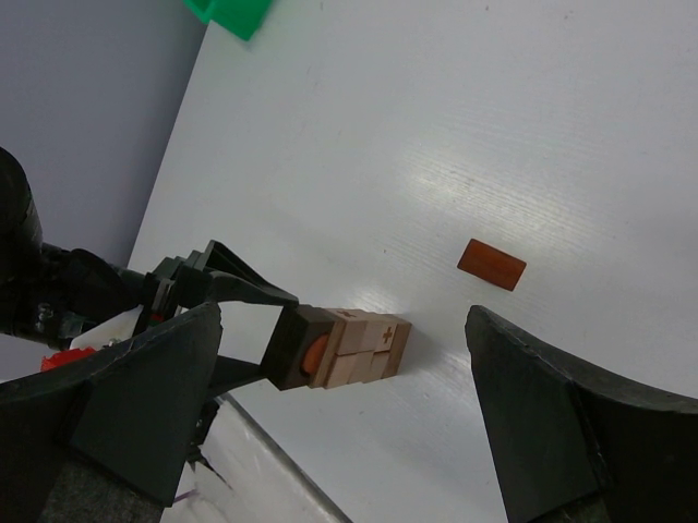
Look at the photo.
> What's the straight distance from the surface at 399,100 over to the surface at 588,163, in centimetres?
~21.5 cm
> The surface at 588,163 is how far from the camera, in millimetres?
I'd estimate 366 mm.
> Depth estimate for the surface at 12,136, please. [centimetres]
The surface at 12,136 sits about 62.3 cm away.
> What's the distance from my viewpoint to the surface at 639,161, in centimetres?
Somewhere near 34.4 cm.
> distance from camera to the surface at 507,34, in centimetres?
41.8 cm from the camera.
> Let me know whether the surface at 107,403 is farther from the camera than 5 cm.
Yep
